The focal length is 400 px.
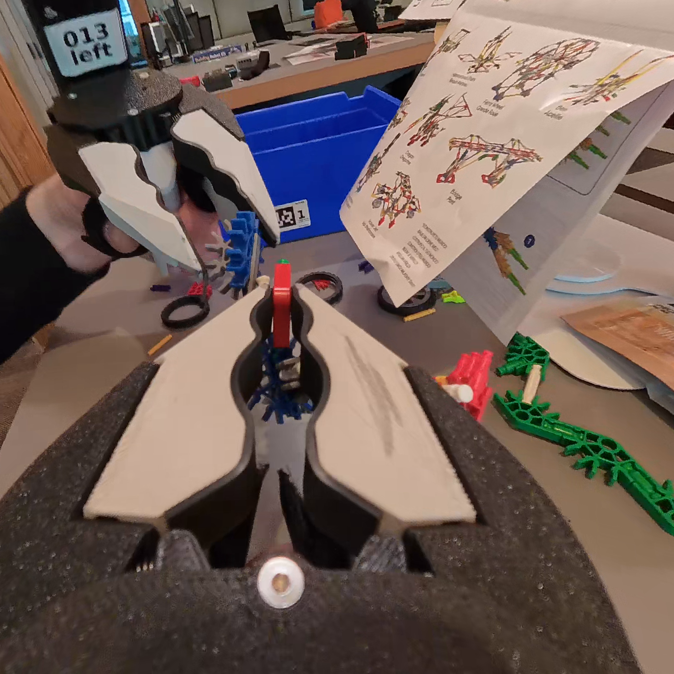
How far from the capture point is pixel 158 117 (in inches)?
8.12

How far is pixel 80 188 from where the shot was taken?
17.1 centimetres

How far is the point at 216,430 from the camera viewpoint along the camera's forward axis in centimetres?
7.6

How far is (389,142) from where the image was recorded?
27.1 cm

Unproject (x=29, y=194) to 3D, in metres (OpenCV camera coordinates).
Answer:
(-0.230, -0.106, 0.262)

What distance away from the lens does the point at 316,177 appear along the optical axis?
1.291 ft

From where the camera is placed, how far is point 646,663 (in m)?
0.160

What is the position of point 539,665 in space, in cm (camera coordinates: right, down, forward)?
(2.2, 3.7, 4.9)

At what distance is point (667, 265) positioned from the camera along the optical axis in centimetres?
33.2

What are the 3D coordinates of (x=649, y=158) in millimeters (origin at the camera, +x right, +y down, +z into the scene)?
(342, -201, 494)

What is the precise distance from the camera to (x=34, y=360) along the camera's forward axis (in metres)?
1.541

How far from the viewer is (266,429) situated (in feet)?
0.815

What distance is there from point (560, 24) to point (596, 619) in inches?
10.34

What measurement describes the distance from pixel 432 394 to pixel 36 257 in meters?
0.321

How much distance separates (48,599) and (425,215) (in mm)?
209
